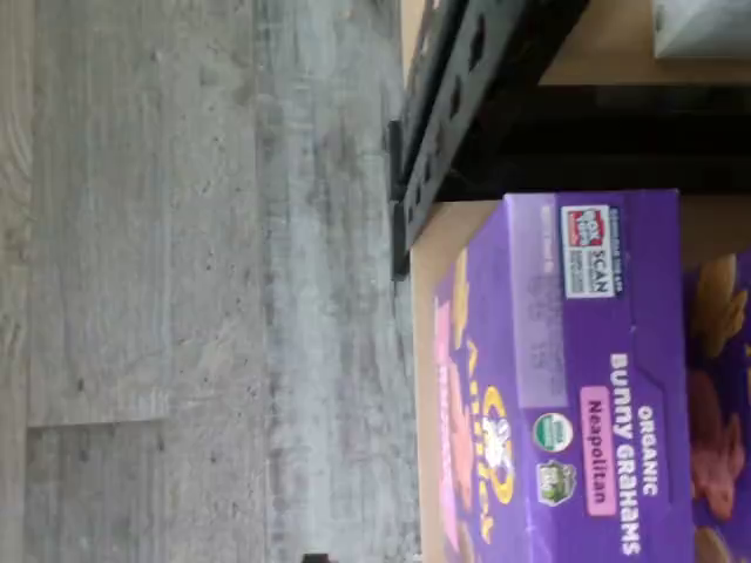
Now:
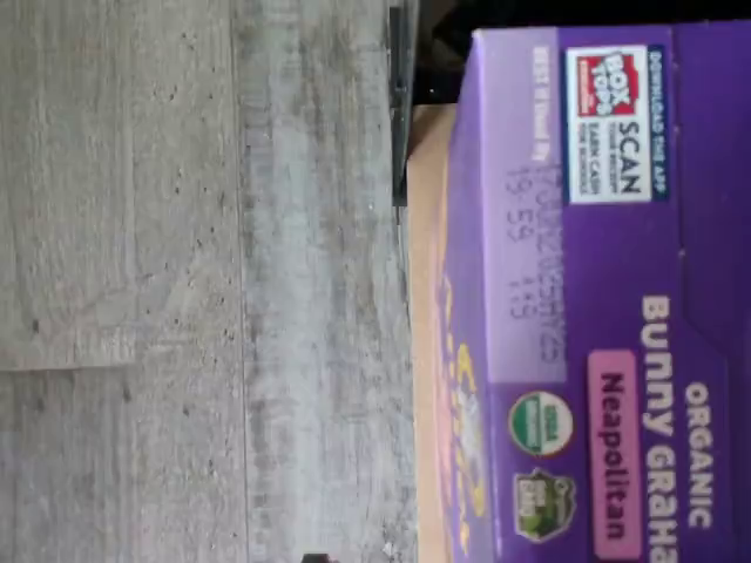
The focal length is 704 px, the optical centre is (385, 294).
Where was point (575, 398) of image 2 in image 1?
[573, 416]
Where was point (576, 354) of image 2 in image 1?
[573, 389]
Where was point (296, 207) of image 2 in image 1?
[309, 281]
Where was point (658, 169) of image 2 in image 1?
[617, 278]
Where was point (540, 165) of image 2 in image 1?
[548, 275]
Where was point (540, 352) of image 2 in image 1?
[551, 388]
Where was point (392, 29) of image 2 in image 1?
[391, 137]
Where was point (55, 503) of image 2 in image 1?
[95, 544]
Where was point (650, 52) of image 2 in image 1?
[611, 209]
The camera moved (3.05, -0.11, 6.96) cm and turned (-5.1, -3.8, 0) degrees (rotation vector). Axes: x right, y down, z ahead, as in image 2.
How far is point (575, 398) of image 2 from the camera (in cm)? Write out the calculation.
In image 1: (573, 416)
Lens distortion: small
With the camera's turn undone = (573, 416) rotated by (5.1, 3.8, 0) degrees = (622, 354)
Disparity in x = 622 - 575 = 47 px
Pixels from centre = 622 - 385 = 237 px
Depth = (focal length * move right - pixels from centre * move ahead) / disparity = (704 * 3.05 - 237 * 6.96) / 47 = (2147.2 - 1649.52) / 47 = 497.68 / 47 = 10.6 cm
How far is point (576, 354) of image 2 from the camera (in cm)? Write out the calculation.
In image 1: (573, 389)
Lens distortion: small
With the camera's turn undone = (573, 389) rotated by (5.1, 3.8, 0) degrees = (622, 327)
Disparity in x = 622 - 576 = 46 px
Pixels from centre = 622 - 385 = 237 px
Depth = (focal length * move right - pixels from centre * move ahead) / disparity = (704 * 3.05 - 237 * 6.96) / 46 = (2147.2 - 1649.52) / 46 = 497.68 / 46 = 10.8 cm
